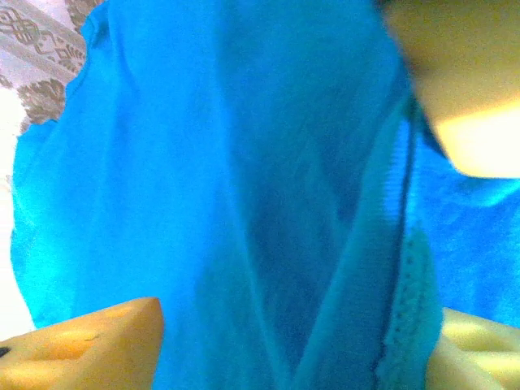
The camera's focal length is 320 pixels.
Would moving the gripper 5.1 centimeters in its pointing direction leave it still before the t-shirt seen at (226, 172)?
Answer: yes
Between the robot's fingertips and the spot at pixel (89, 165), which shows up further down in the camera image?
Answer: The robot's fingertips are further down in the camera image.
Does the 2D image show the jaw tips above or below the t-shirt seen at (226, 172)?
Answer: In the 2D image, the jaw tips are below the t-shirt seen at (226, 172).
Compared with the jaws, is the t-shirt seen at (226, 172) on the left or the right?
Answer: Easy: left.
